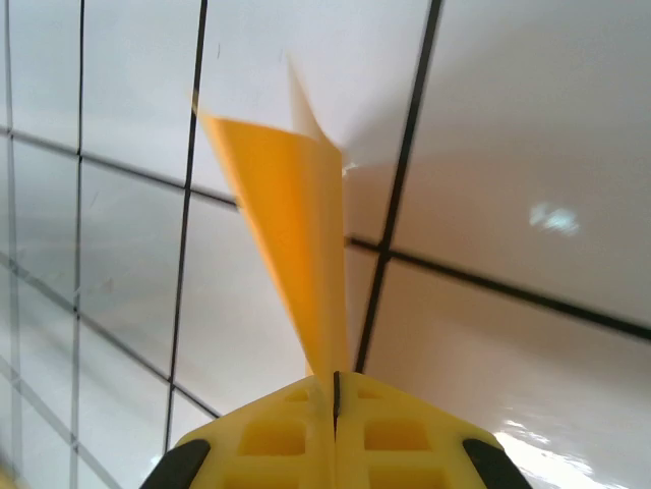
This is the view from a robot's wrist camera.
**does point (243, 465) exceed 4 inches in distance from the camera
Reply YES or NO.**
NO.

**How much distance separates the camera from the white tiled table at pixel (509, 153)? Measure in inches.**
4.2

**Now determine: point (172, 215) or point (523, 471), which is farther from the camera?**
point (172, 215)

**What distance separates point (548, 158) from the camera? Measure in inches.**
4.0

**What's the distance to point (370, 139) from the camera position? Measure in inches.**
5.0

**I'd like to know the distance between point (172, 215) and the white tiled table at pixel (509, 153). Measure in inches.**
5.8

